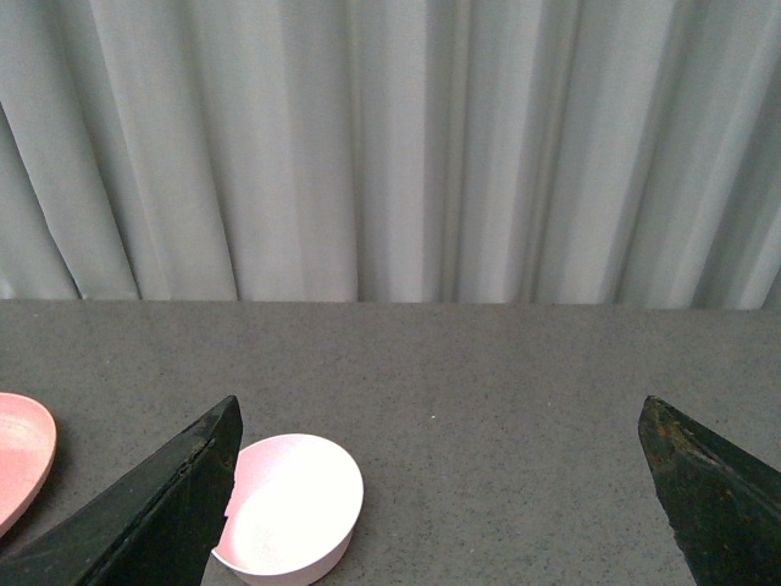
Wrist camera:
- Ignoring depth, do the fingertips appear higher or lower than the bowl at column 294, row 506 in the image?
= Higher
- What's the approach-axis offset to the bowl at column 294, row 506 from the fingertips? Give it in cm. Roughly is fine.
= 19
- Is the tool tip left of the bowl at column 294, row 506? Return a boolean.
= False
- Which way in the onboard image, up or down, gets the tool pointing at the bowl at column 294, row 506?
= down
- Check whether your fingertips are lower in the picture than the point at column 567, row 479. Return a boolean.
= False
